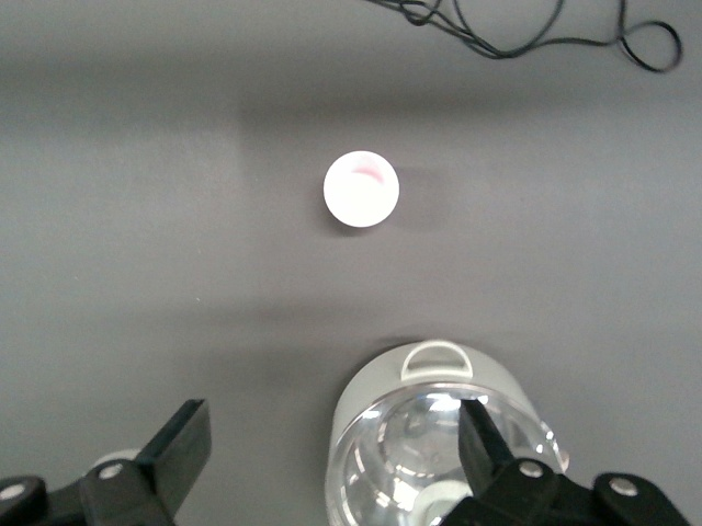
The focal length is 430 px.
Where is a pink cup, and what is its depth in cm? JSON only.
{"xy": [362, 189], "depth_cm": 50.9}
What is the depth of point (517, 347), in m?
0.537
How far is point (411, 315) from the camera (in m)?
0.537
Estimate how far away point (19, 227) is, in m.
0.544
